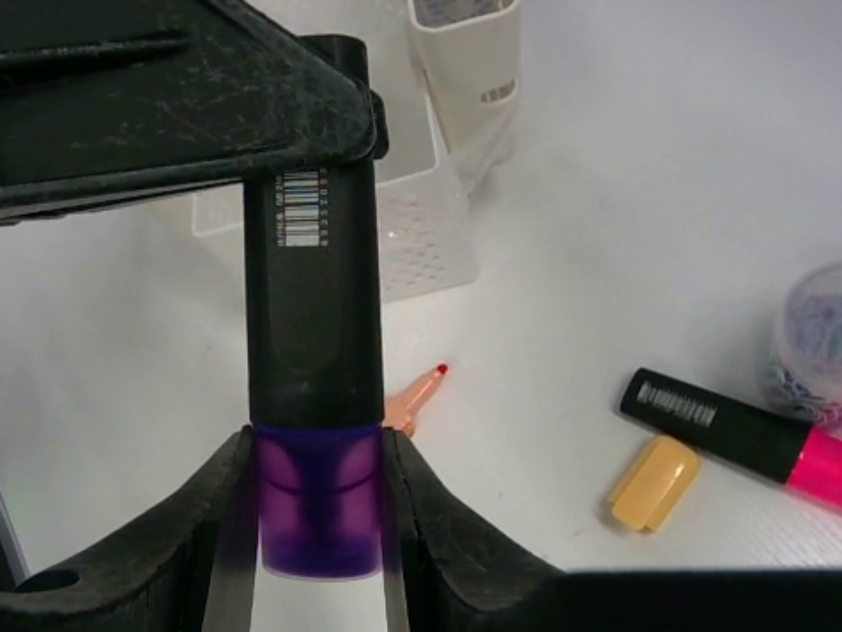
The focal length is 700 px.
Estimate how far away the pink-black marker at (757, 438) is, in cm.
30.2
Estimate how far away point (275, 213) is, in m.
0.132
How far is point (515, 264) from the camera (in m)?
0.375
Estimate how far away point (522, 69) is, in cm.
42.2
